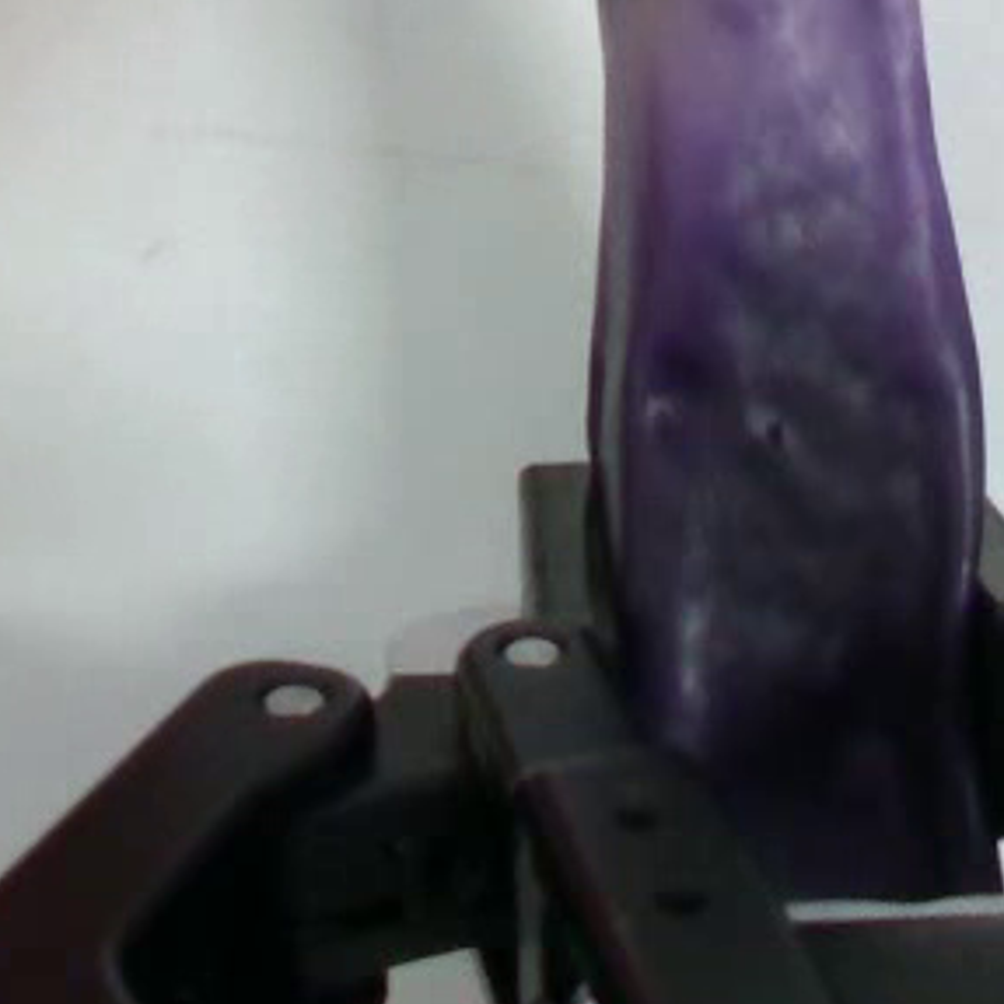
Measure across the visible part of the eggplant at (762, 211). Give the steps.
Physical size ~ 2.6 cm
Edges: (602, 218), (945, 205)
Size in the image = sqrt((945 - 602)**2 + (218 - 205)**2) = 343 px
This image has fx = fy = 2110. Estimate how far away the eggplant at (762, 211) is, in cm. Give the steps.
Distance = focal length * physical size / size in the image = 2110 * 2.6 / 343 = 16.0 cm
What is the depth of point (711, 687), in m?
0.158
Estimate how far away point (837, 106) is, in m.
0.155
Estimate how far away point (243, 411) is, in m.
0.219
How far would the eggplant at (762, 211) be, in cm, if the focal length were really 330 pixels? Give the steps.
Distance = focal length * physical size / size in the image = 330 * 2.6 / 343 = 2.5 cm
